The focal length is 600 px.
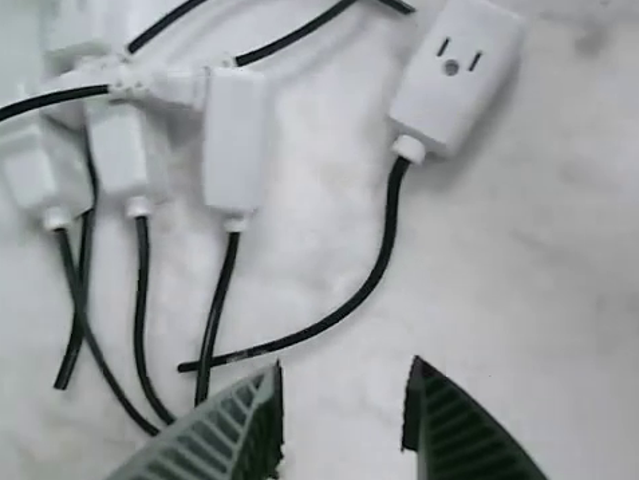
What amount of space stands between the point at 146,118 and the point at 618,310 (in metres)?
0.18

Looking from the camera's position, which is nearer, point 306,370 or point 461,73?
point 461,73

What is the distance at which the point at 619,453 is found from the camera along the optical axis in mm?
194

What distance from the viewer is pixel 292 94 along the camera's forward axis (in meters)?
0.24

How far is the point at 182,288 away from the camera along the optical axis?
0.24m

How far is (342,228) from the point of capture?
0.747 feet

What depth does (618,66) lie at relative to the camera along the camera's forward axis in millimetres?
209

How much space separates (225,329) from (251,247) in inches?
1.32

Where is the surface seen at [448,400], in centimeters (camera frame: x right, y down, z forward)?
(2.5, 3.1, 11.5)

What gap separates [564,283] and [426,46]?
93 millimetres

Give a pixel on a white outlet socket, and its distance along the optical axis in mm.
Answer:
(458, 69), 204 mm

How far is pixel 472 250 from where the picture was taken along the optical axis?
8.44 inches

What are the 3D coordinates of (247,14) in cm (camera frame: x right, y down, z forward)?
(-2.9, -9.1, 25.0)

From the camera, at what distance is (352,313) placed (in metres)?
0.22

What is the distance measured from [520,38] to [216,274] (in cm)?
13.8

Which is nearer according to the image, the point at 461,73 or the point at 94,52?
the point at 461,73

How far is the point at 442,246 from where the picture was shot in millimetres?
217

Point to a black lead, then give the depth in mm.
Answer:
(378, 271), 218 mm

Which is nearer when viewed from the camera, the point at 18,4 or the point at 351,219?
the point at 351,219
